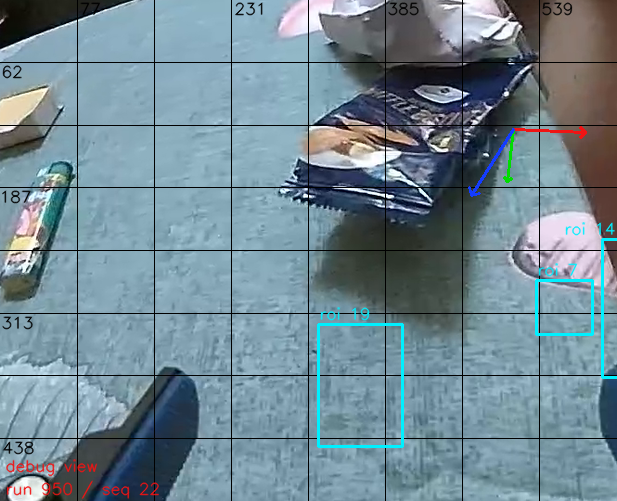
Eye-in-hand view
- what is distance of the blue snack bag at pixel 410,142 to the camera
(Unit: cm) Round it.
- 20 centimeters
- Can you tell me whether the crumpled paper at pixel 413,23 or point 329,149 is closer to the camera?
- point 329,149
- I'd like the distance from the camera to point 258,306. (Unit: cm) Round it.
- 21 centimeters
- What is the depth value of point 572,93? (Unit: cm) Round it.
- 100 centimeters
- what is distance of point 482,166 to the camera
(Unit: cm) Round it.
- 22 centimeters
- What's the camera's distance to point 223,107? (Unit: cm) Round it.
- 30 centimeters
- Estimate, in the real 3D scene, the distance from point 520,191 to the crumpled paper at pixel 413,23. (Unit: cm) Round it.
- 10 centimeters
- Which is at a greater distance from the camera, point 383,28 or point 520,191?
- point 383,28
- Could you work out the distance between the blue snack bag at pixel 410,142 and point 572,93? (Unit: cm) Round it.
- 96 centimeters
